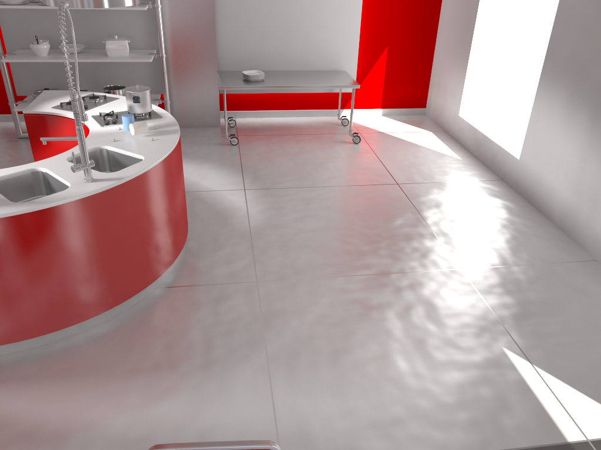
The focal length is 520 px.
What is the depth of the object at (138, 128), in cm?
352.6
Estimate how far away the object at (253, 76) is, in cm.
584.2
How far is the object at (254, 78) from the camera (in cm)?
584.7
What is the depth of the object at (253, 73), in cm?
582.7
